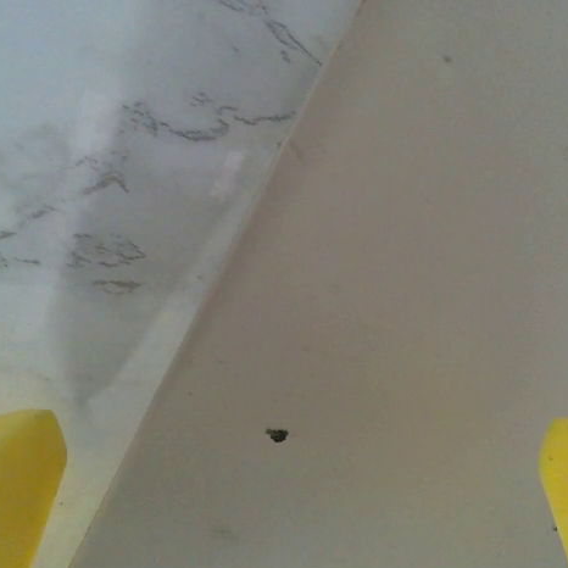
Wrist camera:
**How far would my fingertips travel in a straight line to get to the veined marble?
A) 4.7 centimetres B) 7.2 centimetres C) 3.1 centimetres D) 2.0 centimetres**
B

